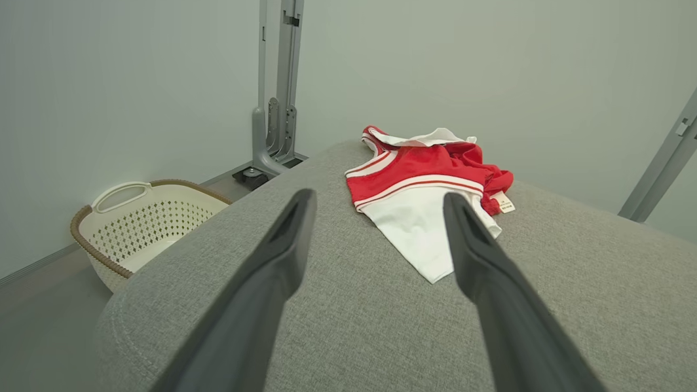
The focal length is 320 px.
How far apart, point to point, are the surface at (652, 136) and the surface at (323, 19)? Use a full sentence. The surface at (652, 136) and the surface at (323, 19) are 29.8 inches apart.
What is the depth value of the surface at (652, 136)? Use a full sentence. From the look of it, the surface at (652, 136) is 23.3 inches from the camera.
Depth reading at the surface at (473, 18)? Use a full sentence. From the look of it, the surface at (473, 18) is 24.1 inches from the camera.
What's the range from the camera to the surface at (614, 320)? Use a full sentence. Relative to the camera, the surface at (614, 320) sits at a depth of 9.8 inches.
